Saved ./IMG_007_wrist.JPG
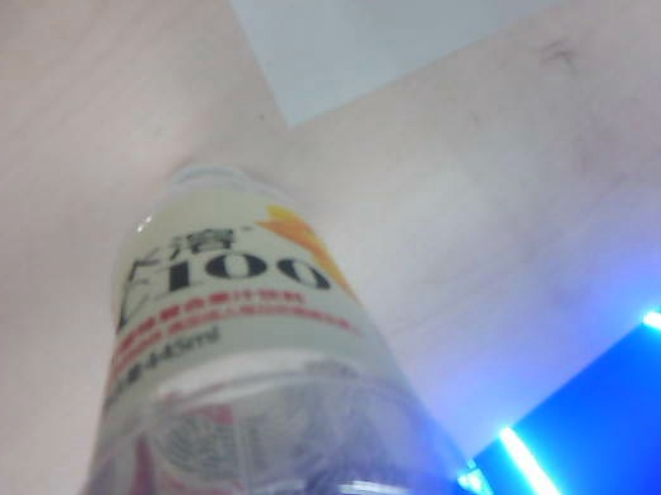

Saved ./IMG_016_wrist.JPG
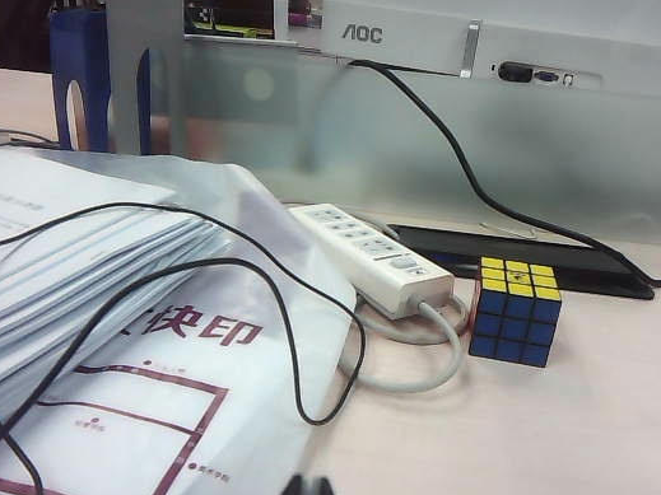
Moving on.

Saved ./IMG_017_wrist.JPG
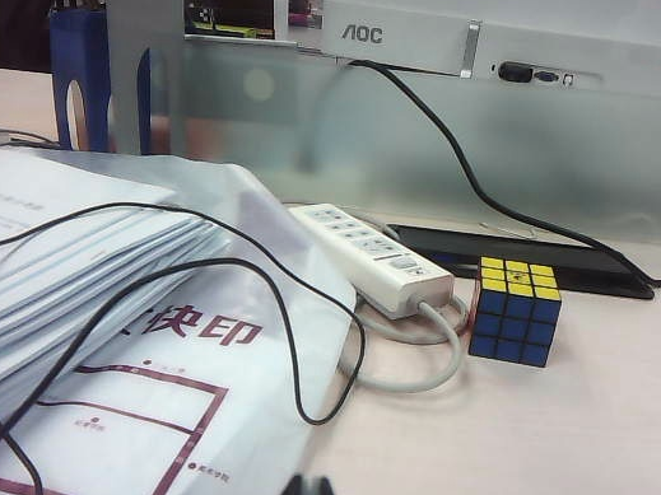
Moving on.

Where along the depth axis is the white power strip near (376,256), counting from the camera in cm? It's about 48.1 cm away.
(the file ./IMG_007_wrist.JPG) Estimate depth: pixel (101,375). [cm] Its depth is about 26.2 cm.
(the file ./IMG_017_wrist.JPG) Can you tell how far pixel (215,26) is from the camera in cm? Depth: 82.8 cm.
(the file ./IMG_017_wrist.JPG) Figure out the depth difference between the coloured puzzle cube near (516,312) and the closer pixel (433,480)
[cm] Looks like 8.9 cm.
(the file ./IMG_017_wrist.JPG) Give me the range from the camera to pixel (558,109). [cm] Approximately 61.8 cm.
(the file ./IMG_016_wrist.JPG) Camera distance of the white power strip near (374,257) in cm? Its depth is about 48.1 cm.
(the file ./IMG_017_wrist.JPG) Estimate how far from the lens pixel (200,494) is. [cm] Roughly 27.7 cm.
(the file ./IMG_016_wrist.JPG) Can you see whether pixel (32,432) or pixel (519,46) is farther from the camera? Pixel (519,46) is farther.
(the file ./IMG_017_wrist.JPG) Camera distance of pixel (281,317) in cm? That's 40.3 cm.
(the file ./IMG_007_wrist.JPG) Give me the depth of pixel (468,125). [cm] Around 26.1 cm.
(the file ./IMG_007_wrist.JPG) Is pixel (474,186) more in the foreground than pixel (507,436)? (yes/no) yes
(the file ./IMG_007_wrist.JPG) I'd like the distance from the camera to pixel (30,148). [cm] I'd estimate 24.2 cm.
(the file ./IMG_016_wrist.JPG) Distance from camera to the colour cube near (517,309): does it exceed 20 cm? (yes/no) yes
